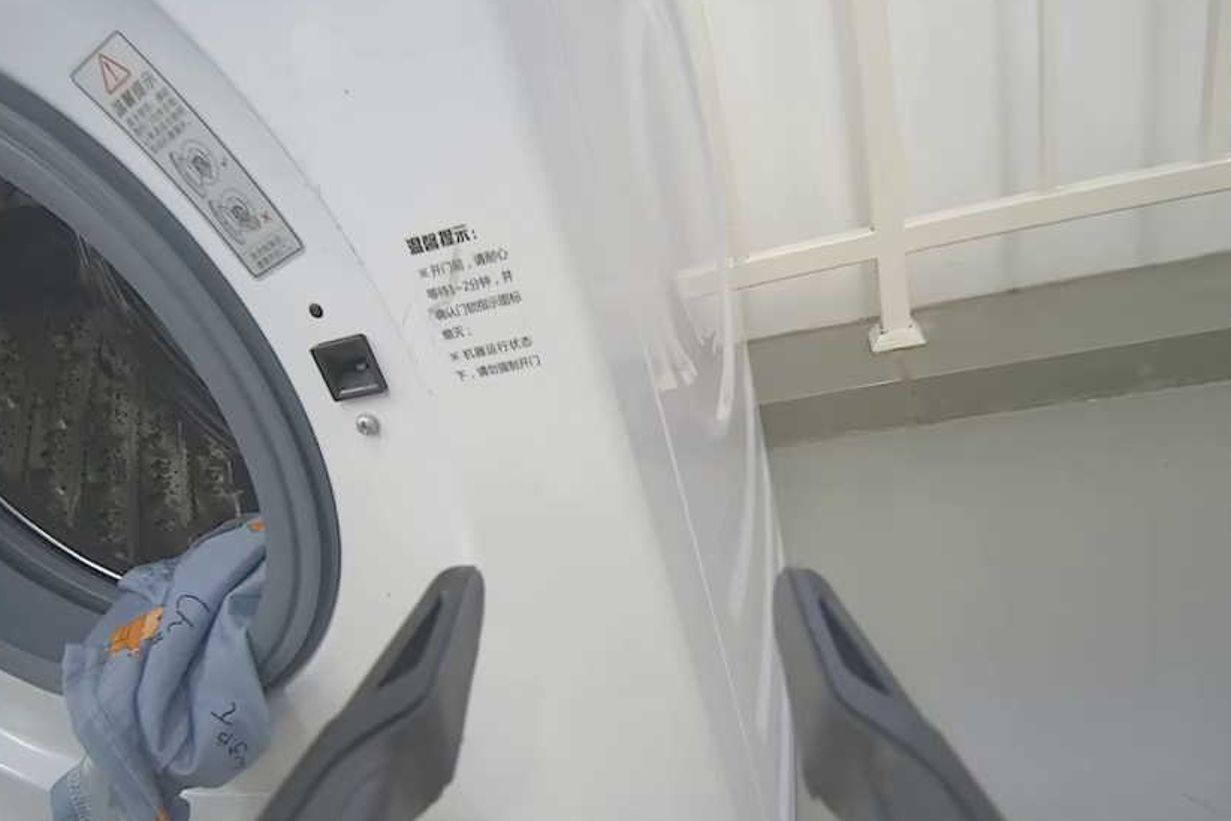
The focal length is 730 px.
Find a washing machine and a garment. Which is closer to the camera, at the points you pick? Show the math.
Washing machine: pixel (183, 229), depth ≈ 23.7 cm
Garment: pixel (163, 693), depth ≈ 32.4 cm
Depths: 23.7 < 32.4
Answer: washing machine
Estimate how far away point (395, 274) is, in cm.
20.8
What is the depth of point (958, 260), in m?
0.95
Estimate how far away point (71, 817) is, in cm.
32.9
